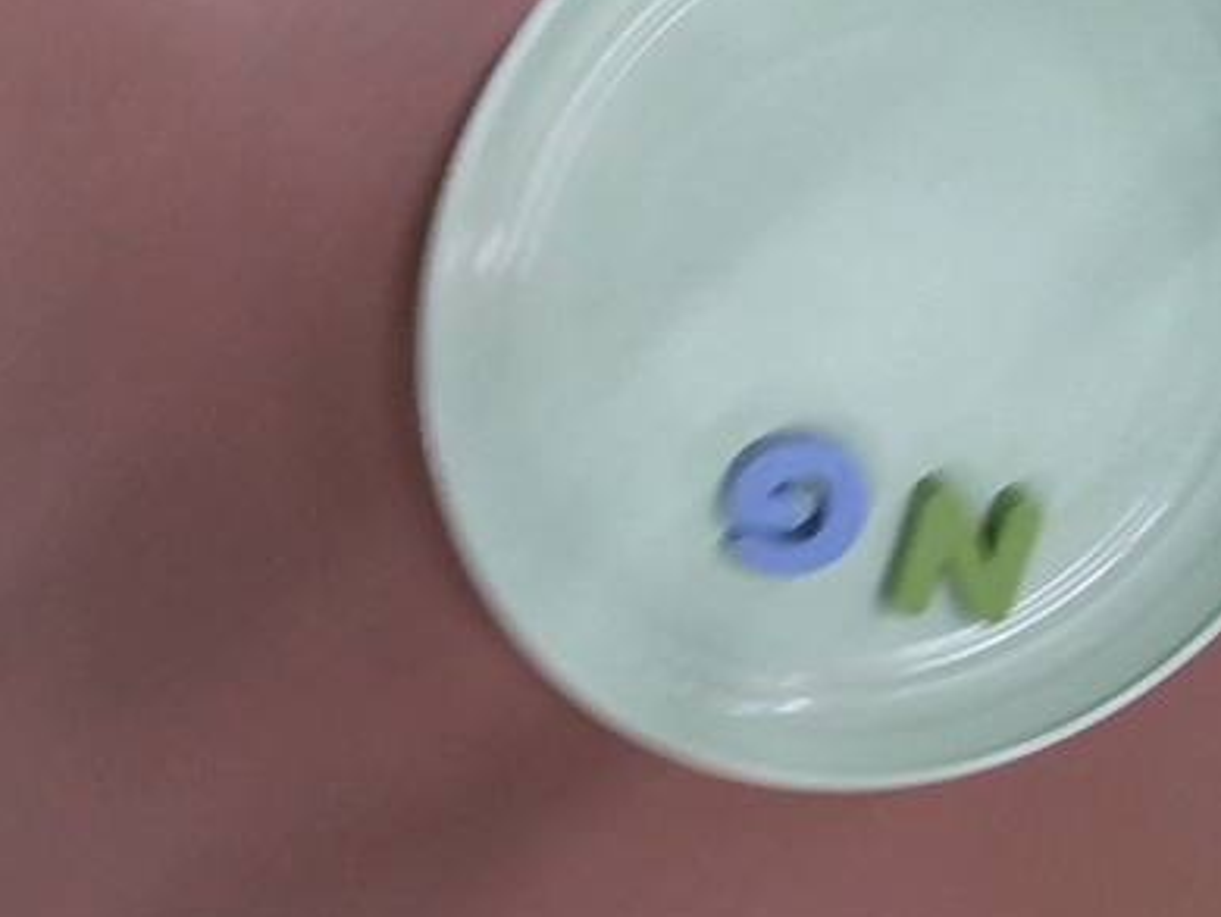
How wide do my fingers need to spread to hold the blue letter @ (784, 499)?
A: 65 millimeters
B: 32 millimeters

B

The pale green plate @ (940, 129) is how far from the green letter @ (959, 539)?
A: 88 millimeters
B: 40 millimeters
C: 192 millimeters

A

